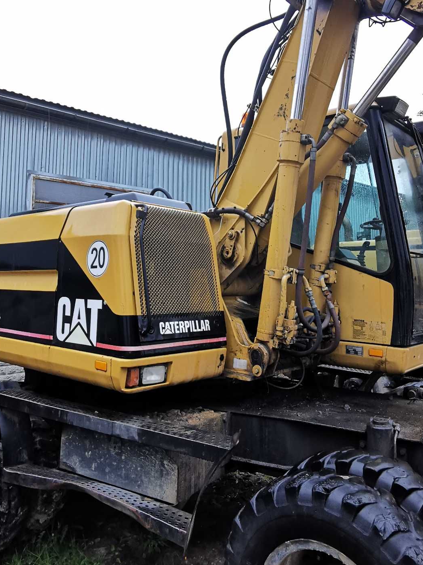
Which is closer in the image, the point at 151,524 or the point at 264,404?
the point at 151,524

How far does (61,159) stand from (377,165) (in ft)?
24.0

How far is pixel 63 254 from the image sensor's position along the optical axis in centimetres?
330

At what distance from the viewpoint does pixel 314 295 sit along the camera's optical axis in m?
3.45

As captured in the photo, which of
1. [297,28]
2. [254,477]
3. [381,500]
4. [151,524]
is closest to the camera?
[381,500]

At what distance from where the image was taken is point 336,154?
3303 millimetres

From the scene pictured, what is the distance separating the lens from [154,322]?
2.98 m

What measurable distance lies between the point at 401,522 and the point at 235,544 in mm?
773

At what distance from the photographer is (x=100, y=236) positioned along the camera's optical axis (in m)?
3.06

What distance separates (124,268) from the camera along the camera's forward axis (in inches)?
115

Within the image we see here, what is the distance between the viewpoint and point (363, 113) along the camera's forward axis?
321 cm

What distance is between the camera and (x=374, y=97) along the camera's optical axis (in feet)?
10.3

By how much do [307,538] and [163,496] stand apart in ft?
2.78

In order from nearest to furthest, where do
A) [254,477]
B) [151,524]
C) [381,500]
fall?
[381,500], [151,524], [254,477]

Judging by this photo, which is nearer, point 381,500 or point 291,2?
point 381,500

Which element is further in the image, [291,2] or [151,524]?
[291,2]

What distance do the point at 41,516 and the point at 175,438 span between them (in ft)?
4.78

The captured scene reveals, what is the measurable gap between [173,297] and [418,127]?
231 centimetres

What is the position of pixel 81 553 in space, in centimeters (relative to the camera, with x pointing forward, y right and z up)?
(374, -81, -168)

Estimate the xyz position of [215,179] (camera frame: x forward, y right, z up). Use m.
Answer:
(4.16, 0.03, 0.77)

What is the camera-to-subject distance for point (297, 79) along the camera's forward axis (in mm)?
3164

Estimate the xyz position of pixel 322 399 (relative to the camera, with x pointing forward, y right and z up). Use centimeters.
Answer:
(352, 67, -69)

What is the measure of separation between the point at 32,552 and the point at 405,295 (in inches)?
112
